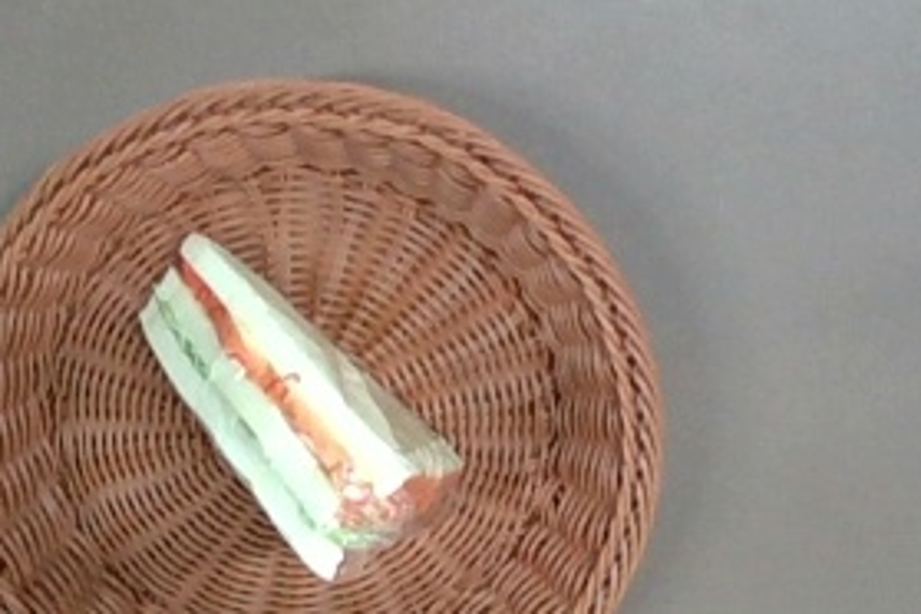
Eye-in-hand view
(1) Select the object that is smaller in real life: the basket at (123, 559) or the triangular white-bread sandwich.
Solution: triangular white-bread sandwich
(2) Could you work out how the triangular white-bread sandwich at (331, 450) must move to reach the basket at (123, 559), in terms of the camera's left/right, up/down and forward/back? (Unit: mm) Roughly is fine. Count right and up and forward as positive.
Solution: -95, -61, 115
